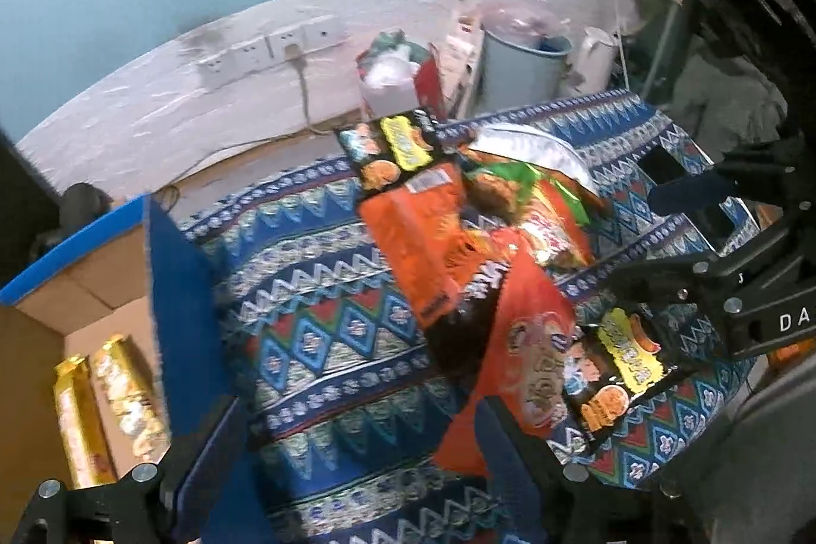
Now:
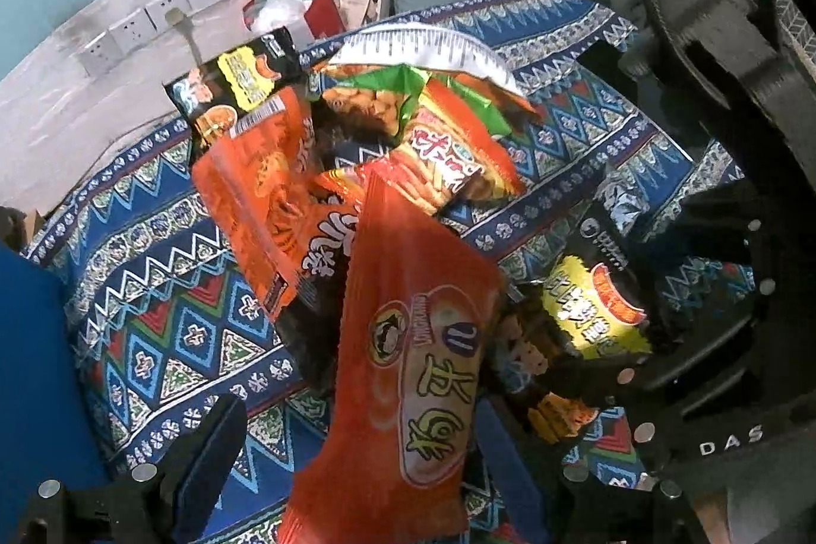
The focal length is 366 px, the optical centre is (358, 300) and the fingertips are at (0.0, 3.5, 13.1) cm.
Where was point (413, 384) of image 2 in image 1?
[532, 365]
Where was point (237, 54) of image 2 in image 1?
[397, 121]
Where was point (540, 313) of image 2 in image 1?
[596, 341]
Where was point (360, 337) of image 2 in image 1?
[502, 335]
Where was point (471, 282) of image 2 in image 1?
[563, 314]
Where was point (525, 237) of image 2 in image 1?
[586, 296]
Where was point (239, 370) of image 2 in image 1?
[389, 357]
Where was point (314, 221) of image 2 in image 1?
[474, 263]
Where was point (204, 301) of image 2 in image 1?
[364, 305]
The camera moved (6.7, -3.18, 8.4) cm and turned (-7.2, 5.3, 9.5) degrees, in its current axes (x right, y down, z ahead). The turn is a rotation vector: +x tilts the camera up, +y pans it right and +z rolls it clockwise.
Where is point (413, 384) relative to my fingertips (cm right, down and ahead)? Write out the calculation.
Same point in image 1: (532, 365)
Lens distortion: significant, but it mostly cancels in the depth
Without the rotation = (532, 365) rotated by (7.2, -5.3, -9.5) degrees = (495, 292)
Shift in y = 292 - 384 = -92 px
Pixels from centre = 292 - 300 = -8 px
Depth = (focal length * move down - pixels from centre * move ahead) / shift = (366 * (-3.18) - (-8) * 8.4) / (-92) = (-1163.88 - (-67.2)) / (-92) = -1096.68 / (-92) = 11.9 cm
Right of the camera = (x - centre x) * depth / focal length = (413 - 358) * 11.9 / 366 = 1.8 cm
Down from the camera = (y - centre y) * depth / focal length = (384 - 300) * 11.9 / 366 = 2.7 cm
Offset = (right, down, depth) - fingertips = (1.8, 2.7, 11.9) - (0.0, 3.5, 13.1) = (1.8, -0.8, -1.2) cm
Between the fingers? maybe
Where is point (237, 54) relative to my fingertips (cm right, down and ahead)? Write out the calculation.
Same point in image 1: (397, 121)
Lens distortion: too large to triangulate
Depth: about 21.8 cm
Right of the camera: about -9.1 cm
Down from the camera: about -18.5 cm
Offset = (right, down, depth) - fingertips = (-9.1, -18.5, 21.8) - (0.0, 3.5, 13.1) = (-9.1, -22.0, 8.7) cm
Between the fingers? no
